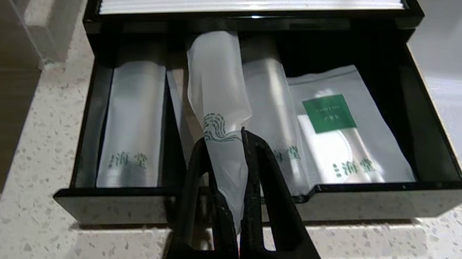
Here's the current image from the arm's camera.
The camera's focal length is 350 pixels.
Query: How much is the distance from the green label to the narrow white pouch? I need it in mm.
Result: Roughly 107 millimeters
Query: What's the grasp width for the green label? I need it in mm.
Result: Roughly 28 millimeters
